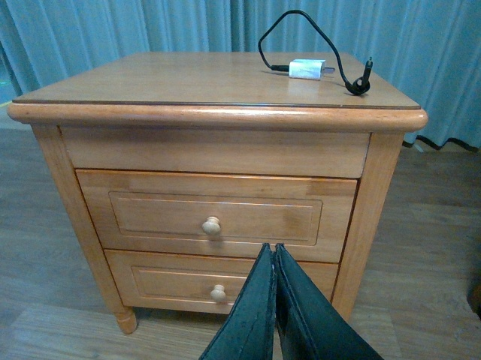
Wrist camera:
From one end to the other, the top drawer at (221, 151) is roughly 0.37 metres.
